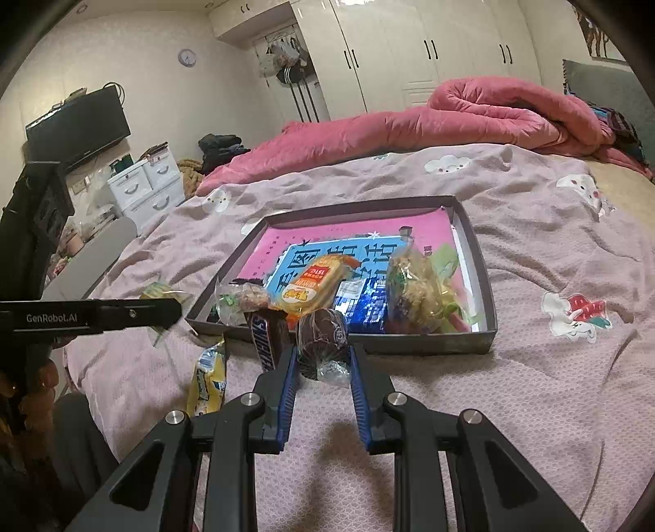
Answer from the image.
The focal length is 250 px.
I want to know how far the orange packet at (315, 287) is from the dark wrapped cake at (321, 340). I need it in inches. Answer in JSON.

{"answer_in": 5.0}

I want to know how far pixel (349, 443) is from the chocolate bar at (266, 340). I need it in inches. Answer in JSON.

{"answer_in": 3.8}

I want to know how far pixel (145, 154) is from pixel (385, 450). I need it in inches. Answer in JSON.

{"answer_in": 71.9}

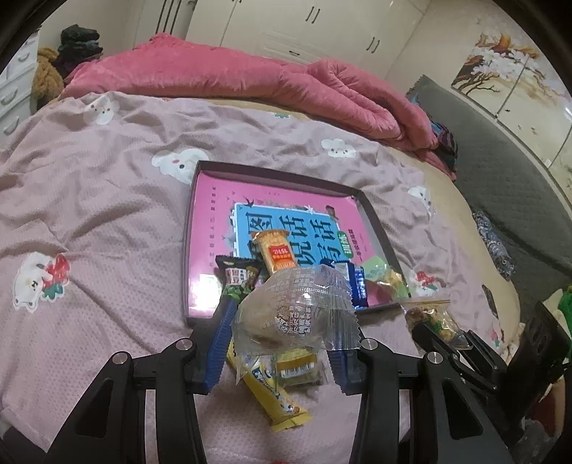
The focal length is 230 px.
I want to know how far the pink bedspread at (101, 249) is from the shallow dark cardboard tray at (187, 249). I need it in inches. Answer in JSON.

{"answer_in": 4.3}

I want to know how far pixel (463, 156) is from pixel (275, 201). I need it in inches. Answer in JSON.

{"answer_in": 62.8}

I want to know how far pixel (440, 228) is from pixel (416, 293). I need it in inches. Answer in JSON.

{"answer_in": 11.5}

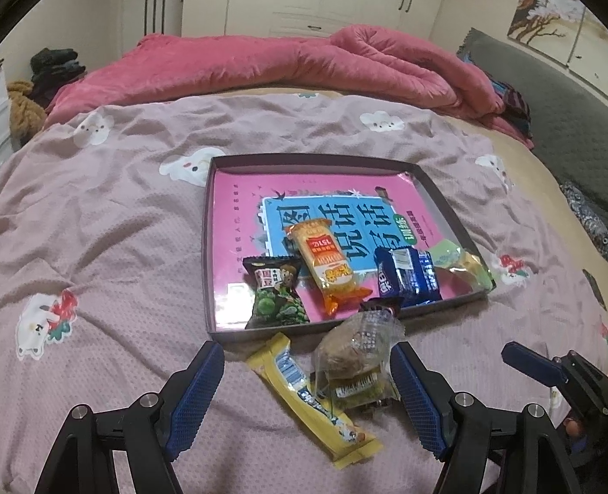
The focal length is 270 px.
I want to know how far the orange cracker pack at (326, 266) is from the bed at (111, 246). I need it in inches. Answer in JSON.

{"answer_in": 8.8}

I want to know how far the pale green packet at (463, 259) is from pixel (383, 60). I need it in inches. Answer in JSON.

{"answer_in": 34.1}

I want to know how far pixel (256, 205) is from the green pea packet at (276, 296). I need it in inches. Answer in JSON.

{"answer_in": 5.4}

